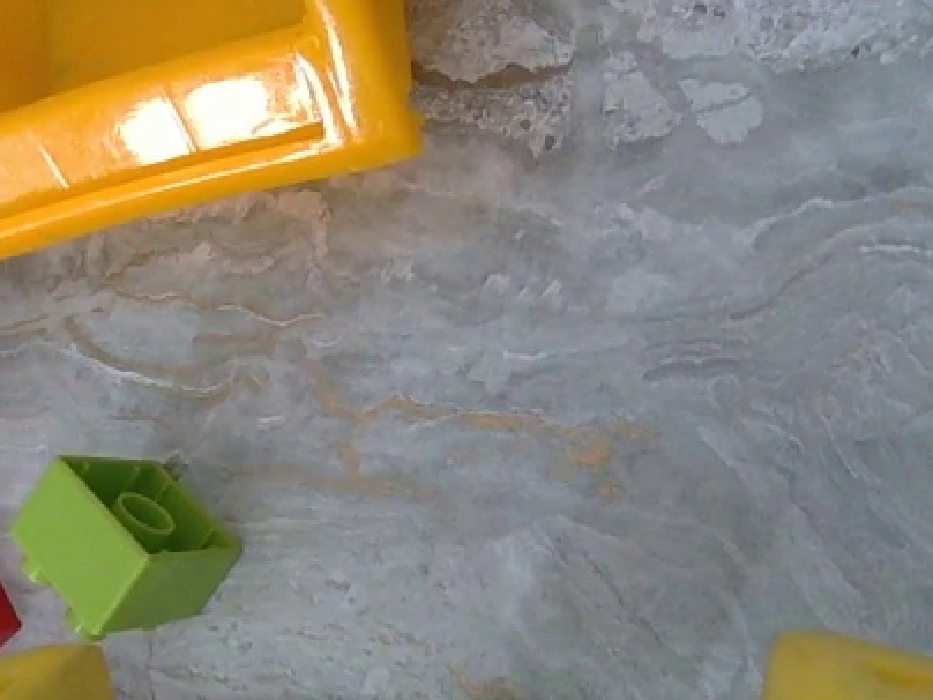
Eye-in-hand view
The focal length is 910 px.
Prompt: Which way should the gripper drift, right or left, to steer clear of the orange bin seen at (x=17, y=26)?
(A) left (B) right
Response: B

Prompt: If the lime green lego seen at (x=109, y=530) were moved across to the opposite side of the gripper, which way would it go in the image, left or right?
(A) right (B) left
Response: A

